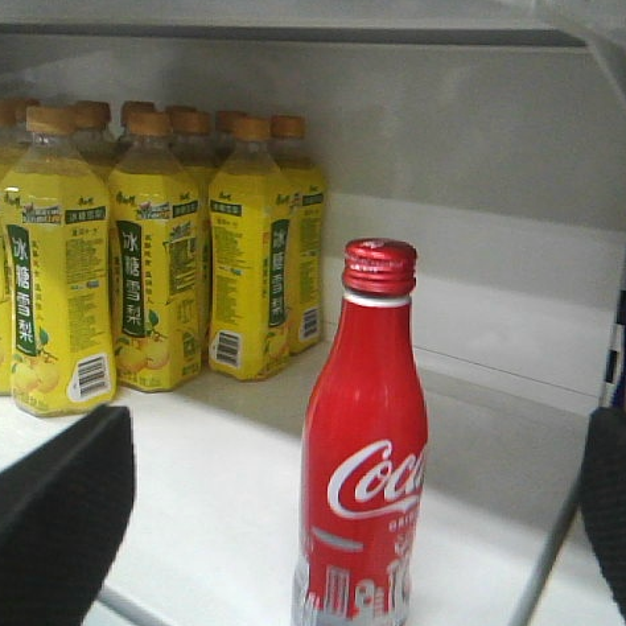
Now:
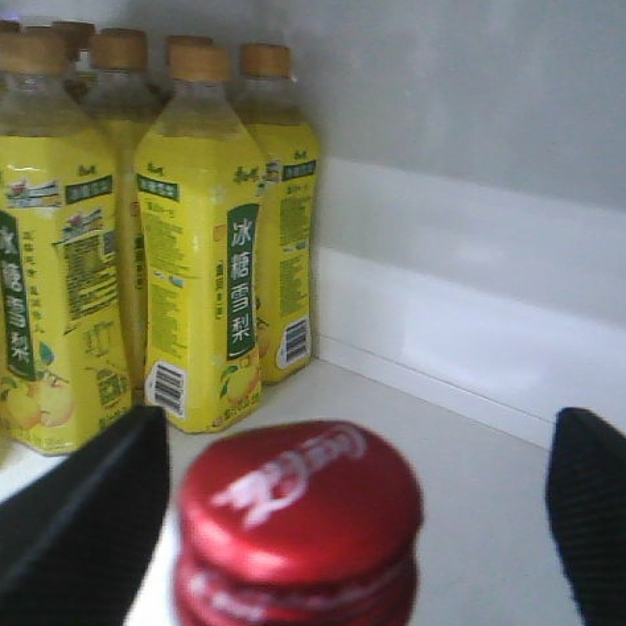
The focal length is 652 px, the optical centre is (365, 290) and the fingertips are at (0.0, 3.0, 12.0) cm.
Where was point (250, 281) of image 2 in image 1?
[283, 273]
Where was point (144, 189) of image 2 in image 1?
[216, 210]
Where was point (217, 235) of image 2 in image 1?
[264, 239]
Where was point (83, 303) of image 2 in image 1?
[178, 284]
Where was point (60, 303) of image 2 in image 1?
[164, 282]
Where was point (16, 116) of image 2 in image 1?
[140, 162]
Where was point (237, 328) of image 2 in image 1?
[275, 305]
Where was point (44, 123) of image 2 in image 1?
[157, 166]
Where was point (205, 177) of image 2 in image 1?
[258, 200]
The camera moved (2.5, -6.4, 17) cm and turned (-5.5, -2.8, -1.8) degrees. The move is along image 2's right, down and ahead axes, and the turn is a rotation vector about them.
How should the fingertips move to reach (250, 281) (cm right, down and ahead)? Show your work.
Same point in image 1: (283, 273)
Lens distortion: small
With the camera's turn undone = (283, 273) rotated by (5.5, 2.8, 1.8) degrees = (316, 208)
Shift in y = 208 - 281 = -73 px
Pixels from centre = 208 - 290 = -82 px
Depth = (focal length · move down - pixels from centre · move ahead) / shift = (652 · (-6.4) - (-82) · 17) / (-73) = (-4172.8 - (-1394)) / (-73) = -2778.8 / (-73) = 38.1 cm
Right of the camera = (x - centre x) · depth / focal length = (250 - 365) · 38.1 / 652 = -6.7 cm
Down from the camera = (y - centre y) · depth / focal length = (281 - 290) · 38.1 / 652 = -0.5 cm
Offset = (right, down, depth) - fingertips = (-6.7, -0.5, 38.1) - (0.0, 3.0, 12.0) = (-6.7, -3.5, 26.1) cm
Between the fingers? no
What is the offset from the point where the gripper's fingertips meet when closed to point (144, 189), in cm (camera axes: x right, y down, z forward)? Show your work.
Same point in image 1: (216, 210)
Lens distortion: small
With the camera's turn undone = (216, 210) rotated by (5.5, 2.8, 1.8) degrees = (251, 142)
Shift in x = 251 - 144 = 107 px
Pixels from centre = 251 - 365 = -114 px
Depth = (focal length · move right - pixels from centre · move ahead) / shift = (652 · 2.5 - (-114) · 17) / 107 = (1630 - (-1938)) / 107 = 3568 / 107 = 33.3 cm
Right of the camera = (x - centre x) · depth / focal length = (144 - 365) · 33.3 / 652 = -11.3 cm
Down from the camera = (y - centre y) · depth / focal length = (189 - 290) · 33.3 / 652 = -5.2 cm
Offset = (right, down, depth) - fingertips = (-11.3, -5.2, 33.3) - (0.0, 3.0, 12.0) = (-11.3, -8.2, 21.3) cm
Between the fingers? no
